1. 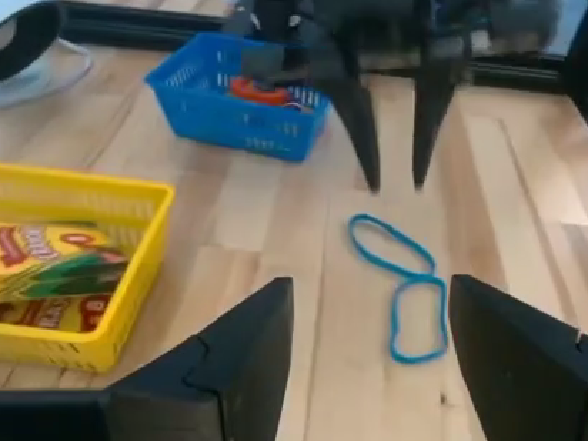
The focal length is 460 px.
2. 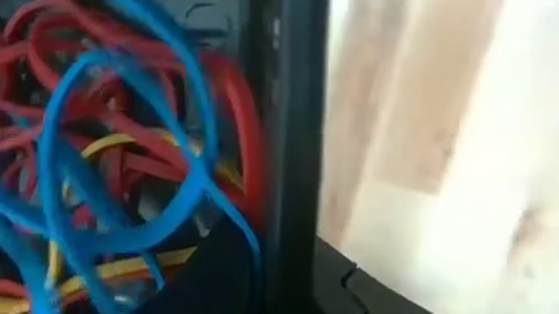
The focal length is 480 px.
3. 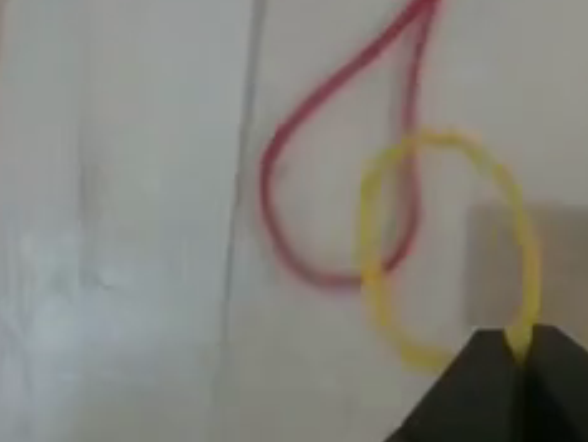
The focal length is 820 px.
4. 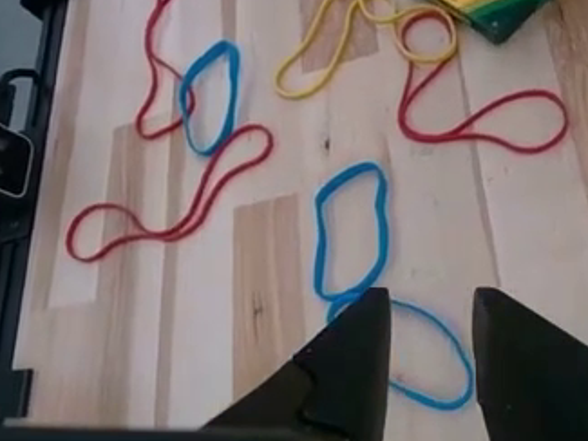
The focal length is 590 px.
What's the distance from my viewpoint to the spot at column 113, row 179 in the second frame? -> About 144 millimeters.
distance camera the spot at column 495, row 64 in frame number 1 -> About 536 millimeters.
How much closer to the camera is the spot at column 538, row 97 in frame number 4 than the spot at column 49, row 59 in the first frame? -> 260 millimeters.
